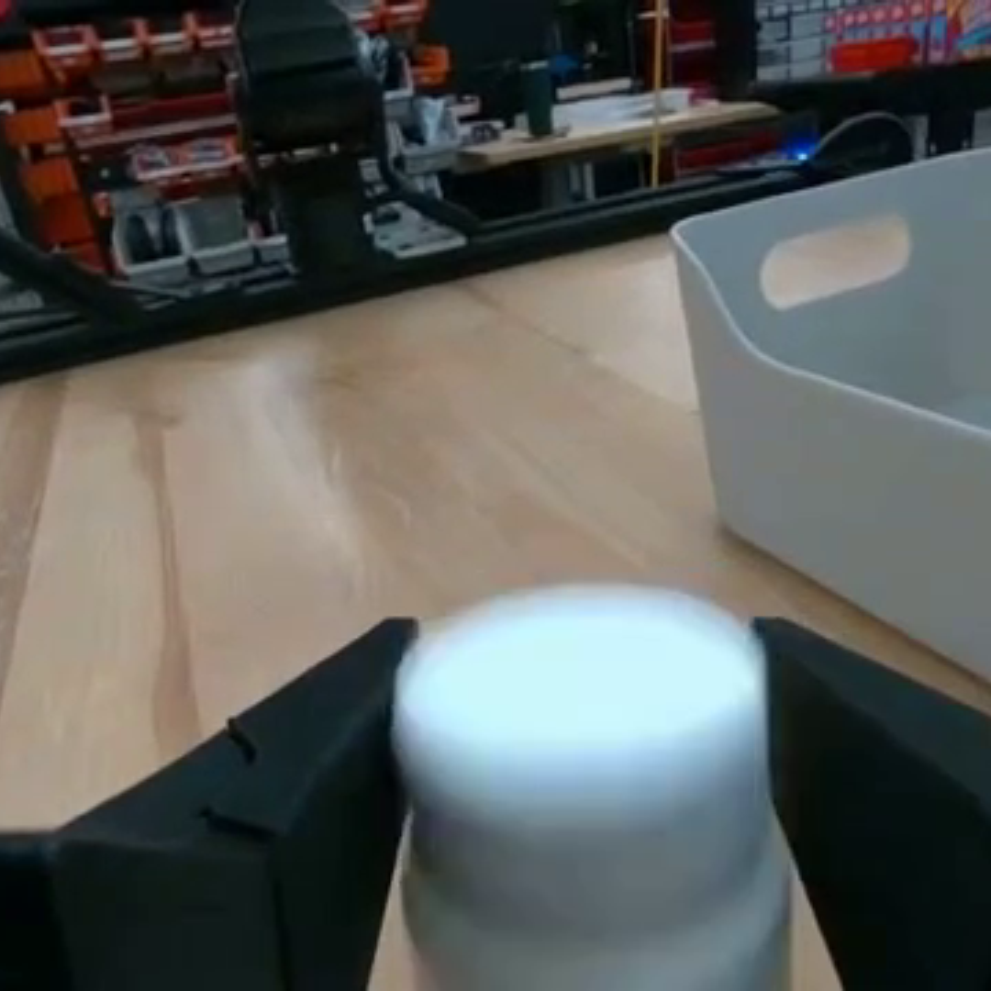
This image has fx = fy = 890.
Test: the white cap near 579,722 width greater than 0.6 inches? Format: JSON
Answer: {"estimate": true}
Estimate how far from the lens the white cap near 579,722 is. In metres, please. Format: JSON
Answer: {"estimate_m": 0.079}
